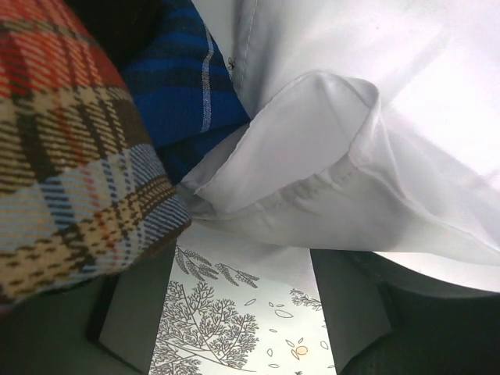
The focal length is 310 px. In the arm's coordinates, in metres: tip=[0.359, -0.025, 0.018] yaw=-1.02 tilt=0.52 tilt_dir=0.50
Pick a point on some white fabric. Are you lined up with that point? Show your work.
White fabric: pixel (408, 183)
Going straight down, the gripper lands at: (241, 227)
Error right in the image ≈ 0.076 m
Error up in the image ≈ 0.024 m
Image right, in the arm's axes = (cos(yaw), sin(yaw)) = (cos(-1.02), sin(-1.02)) = (0.523, -0.852)
Image up, in the arm's axes = (-sin(yaw), cos(yaw)) = (0.852, 0.523)
Move = error right · image right + error up · image up = 0.076 · (0.523, -0.852) + 0.024 · (0.852, 0.523) = (0.060, -0.052) m
Target = tip + move = (0.359, -0.025) + (0.060, -0.052) = (0.419, -0.077) m
Distance to move = √(0.060² + (-0.052)²) = 0.079 m
Lined up (within 0.02 m)? 0.079 ≥ 0.02, so no
